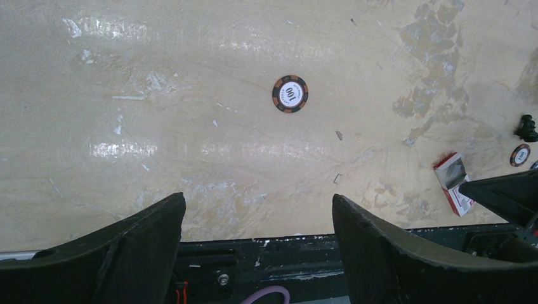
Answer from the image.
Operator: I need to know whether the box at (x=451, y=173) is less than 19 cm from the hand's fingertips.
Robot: No.
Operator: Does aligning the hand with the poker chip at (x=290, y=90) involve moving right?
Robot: Yes.
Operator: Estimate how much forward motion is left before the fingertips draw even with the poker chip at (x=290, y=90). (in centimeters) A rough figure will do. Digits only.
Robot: 16
